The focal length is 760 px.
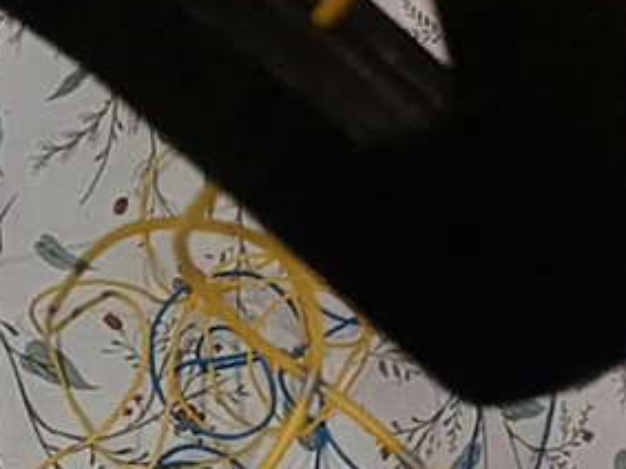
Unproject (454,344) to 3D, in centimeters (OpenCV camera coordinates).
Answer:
(0.8, 0.6, 4.0)

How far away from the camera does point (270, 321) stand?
31.6cm

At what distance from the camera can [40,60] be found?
1.032 ft

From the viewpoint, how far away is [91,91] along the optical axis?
0.319 meters

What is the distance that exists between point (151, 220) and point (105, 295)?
38 mm

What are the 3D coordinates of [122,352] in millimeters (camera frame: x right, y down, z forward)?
(-74, 47, 290)

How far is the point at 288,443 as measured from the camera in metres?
0.302

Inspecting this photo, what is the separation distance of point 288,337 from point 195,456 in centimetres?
6.4

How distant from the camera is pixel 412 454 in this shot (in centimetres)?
32.0

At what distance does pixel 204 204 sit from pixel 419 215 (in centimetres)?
28.8

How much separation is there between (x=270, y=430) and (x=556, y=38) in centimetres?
28.6

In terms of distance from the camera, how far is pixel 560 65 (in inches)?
1.22

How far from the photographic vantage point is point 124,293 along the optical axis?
297mm

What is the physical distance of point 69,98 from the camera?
31.4 cm

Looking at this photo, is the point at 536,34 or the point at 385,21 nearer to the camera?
the point at 536,34

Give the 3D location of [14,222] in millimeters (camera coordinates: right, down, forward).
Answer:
(-121, -4, 289)

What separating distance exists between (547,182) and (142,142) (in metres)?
0.301

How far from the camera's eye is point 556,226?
34mm
